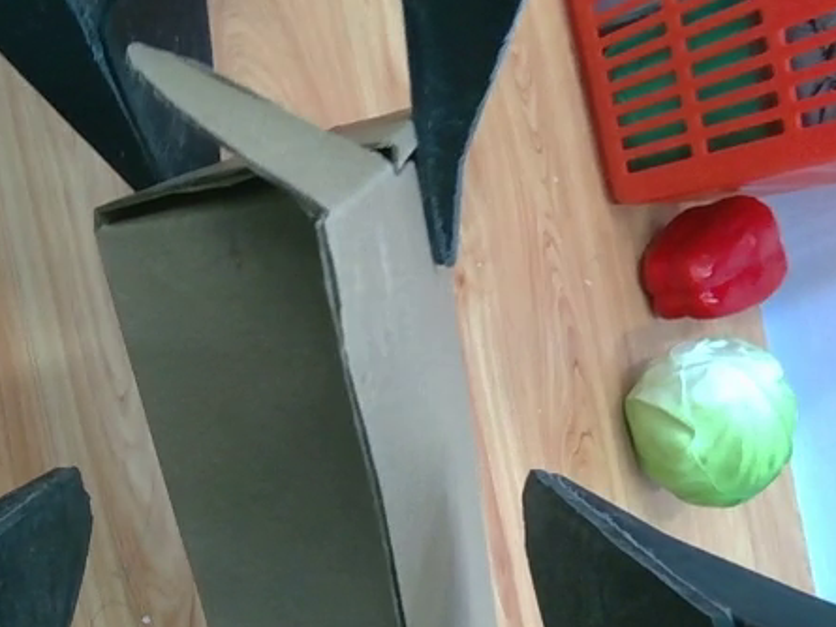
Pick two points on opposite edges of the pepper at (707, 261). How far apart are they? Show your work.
Real span ~ 9.1 cm
Edge pixels: (640, 282), (781, 240)
Span in pixels = sqrt((781 - 640)**2 + (282 - 240)**2) = 147 px
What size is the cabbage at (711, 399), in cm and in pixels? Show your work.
Real span ~ 9.6 cm
Edge pixels: (711, 338), (711, 505)
Span in pixels = 505 - 338 = 167 px
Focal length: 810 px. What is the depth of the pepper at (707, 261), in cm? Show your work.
Depth = focal length * real span / span in pixels = 810 * 9.1 / 147 = 50.1 cm
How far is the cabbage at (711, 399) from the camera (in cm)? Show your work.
Depth = focal length * real span / span in pixels = 810 * 9.6 / 167 = 46.6 cm
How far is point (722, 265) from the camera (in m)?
0.51
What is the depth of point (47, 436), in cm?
24.5
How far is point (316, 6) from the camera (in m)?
0.35
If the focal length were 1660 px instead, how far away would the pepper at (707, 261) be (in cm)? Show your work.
Depth = focal length * real span / span in pixels = 1660 * 9.1 / 147 = 102.8 cm
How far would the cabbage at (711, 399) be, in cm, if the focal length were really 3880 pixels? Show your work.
Depth = focal length * real span / span in pixels = 3880 * 9.6 / 167 = 223.0 cm
